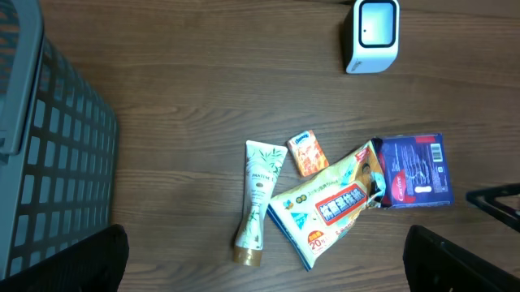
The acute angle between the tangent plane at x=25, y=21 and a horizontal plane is 3 degrees.
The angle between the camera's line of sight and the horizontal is 79 degrees.
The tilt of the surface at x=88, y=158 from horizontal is 85 degrees.
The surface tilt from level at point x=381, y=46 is 18 degrees.
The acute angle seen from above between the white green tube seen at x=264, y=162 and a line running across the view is 80 degrees.
